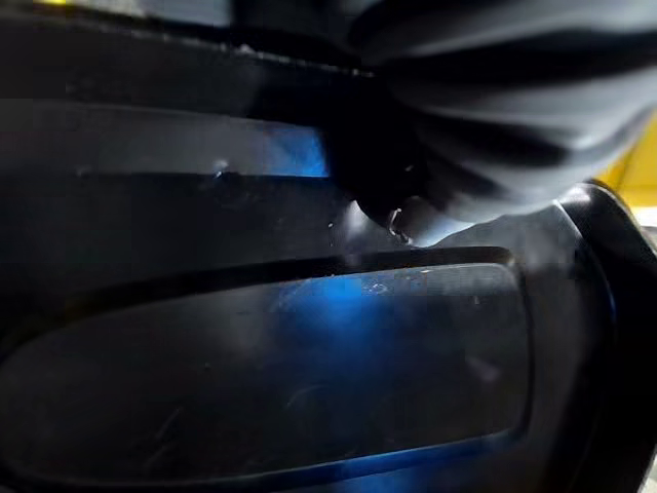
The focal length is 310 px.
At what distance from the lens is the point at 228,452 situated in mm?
92

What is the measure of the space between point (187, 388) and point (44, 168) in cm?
6.6

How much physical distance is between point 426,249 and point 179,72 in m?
0.088

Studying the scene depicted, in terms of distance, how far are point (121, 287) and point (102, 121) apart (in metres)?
0.045

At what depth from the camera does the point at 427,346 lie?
4.45 inches

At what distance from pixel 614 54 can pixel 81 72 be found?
94 millimetres

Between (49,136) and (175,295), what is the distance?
4.9 cm

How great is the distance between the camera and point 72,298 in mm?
82

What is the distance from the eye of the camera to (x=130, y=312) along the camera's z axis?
0.092 m

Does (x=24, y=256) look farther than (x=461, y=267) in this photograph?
No

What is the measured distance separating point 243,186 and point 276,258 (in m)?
0.023

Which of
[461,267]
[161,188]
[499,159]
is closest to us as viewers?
[499,159]

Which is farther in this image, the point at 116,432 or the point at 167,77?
the point at 116,432

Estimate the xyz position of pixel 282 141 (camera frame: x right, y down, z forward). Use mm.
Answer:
(-16, -31, 85)

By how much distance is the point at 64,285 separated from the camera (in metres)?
0.079

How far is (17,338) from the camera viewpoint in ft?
0.234

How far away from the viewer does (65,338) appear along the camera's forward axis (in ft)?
0.281

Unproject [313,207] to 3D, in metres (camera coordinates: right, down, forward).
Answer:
(-0.008, -0.014, 0.092)

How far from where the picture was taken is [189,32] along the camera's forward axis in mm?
60

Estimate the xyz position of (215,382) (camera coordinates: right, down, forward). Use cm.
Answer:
(-3.6, 3.7, 8.9)

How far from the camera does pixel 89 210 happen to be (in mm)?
78

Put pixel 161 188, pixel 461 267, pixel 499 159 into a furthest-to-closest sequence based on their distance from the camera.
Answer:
pixel 461 267 > pixel 161 188 > pixel 499 159
